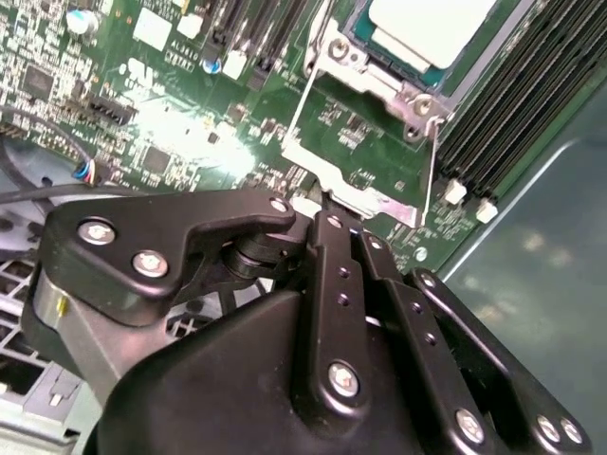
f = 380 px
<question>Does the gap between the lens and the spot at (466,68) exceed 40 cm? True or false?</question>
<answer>False</answer>
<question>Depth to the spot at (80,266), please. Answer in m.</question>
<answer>0.064 m</answer>
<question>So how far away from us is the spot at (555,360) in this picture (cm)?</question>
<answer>17.1 cm</answer>
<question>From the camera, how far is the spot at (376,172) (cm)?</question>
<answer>18.9 cm</answer>
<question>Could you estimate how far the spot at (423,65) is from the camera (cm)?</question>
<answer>16.0 cm</answer>
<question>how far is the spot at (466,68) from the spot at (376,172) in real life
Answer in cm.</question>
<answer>6.1 cm</answer>
